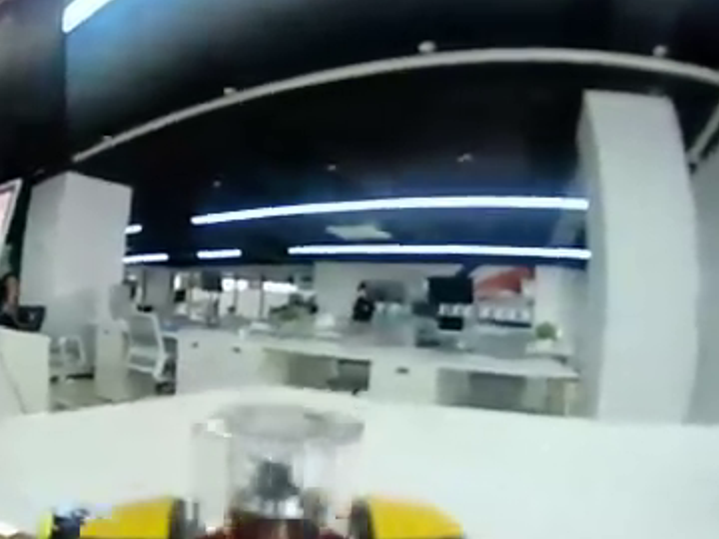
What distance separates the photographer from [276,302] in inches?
198.93

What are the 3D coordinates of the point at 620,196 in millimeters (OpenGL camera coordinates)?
(1708, 511, -2303)

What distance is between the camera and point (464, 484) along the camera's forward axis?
1.532ft

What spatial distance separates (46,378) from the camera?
166.7 cm

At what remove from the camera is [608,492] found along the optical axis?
41.7 cm

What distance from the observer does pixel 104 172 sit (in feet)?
14.590

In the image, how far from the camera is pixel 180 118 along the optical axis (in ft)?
10.842

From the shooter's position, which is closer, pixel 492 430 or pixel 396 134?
pixel 492 430

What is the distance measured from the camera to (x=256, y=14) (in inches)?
92.40

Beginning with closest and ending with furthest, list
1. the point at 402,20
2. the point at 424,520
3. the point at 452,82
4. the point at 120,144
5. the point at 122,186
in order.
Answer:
the point at 424,520, the point at 402,20, the point at 452,82, the point at 120,144, the point at 122,186

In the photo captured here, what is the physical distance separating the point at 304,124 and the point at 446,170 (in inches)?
63.55

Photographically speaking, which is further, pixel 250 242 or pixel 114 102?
pixel 250 242

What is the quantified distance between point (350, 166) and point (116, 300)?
9.258 ft

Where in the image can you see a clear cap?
(276, 448)

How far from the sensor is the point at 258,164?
449.9 cm

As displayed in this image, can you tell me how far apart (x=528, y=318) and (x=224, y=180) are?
411.1cm

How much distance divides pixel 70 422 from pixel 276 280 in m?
4.657

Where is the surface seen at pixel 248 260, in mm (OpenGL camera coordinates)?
(-1390, 125, -5160)
